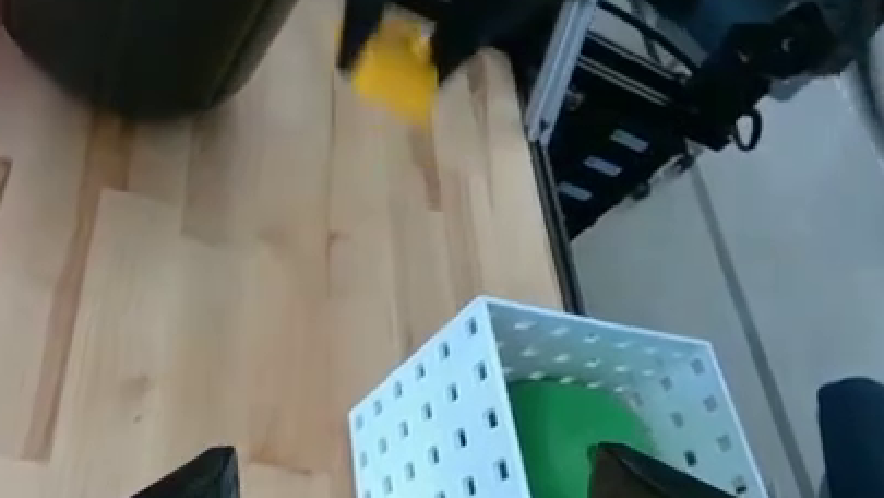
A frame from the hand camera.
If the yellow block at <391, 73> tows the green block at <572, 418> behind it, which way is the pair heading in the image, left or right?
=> left
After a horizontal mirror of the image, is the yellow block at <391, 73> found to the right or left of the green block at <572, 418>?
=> right
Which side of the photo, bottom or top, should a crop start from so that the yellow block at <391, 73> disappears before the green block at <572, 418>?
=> top
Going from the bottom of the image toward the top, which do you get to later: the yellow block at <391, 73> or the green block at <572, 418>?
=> the yellow block
